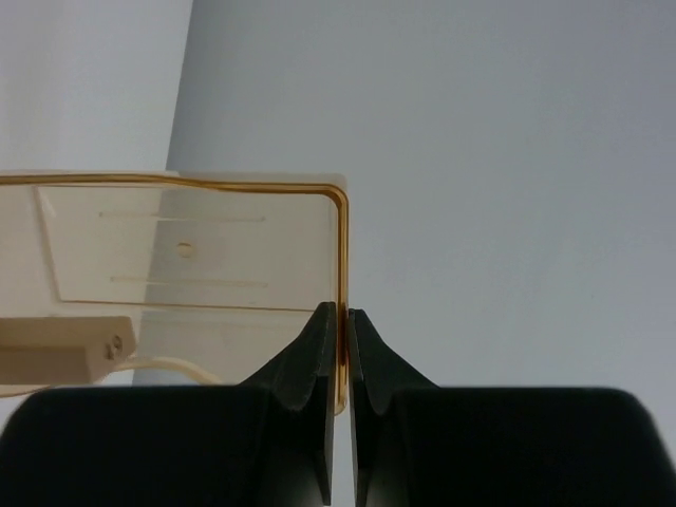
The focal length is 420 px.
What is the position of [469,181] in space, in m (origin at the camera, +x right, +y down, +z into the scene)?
(0.188, -0.118, 0.631)

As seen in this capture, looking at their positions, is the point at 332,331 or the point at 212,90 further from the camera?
the point at 212,90

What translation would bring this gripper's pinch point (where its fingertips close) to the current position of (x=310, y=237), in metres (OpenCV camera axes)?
(-0.015, -0.032, 0.059)

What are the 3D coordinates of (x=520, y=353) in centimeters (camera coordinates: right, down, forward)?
(27.7, 15.1, 65.8)

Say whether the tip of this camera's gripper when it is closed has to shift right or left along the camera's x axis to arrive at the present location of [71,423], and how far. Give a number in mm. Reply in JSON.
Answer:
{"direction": "left", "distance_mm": 18}

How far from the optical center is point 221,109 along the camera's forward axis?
588mm

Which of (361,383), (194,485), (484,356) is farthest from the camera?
(484,356)

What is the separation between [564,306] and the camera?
645 millimetres

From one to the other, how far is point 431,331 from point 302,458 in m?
0.629

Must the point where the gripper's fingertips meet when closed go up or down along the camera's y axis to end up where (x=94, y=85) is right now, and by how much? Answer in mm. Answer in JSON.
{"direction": "up", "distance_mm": 139}

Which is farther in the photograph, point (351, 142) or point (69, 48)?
point (351, 142)

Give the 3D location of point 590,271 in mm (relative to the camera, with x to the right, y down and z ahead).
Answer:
(379, 21, 637)

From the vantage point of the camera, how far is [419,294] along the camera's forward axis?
0.657m

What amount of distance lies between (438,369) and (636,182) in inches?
16.29

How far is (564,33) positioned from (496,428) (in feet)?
2.410

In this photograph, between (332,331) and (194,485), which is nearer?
(194,485)

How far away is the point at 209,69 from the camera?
1.887ft

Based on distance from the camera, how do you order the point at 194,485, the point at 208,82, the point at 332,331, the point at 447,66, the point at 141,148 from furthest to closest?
1. the point at 447,66
2. the point at 208,82
3. the point at 141,148
4. the point at 332,331
5. the point at 194,485

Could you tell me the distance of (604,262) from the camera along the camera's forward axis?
0.635 m

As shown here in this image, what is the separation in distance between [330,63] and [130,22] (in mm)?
336

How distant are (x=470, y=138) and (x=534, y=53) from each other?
153 millimetres

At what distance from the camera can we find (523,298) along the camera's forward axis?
0.647 m

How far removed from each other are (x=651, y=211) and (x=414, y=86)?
0.407 m

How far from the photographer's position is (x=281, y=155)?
0.613 metres

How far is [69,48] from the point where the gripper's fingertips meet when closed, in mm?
234

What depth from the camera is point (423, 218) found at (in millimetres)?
645

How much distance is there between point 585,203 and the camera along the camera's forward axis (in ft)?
2.049
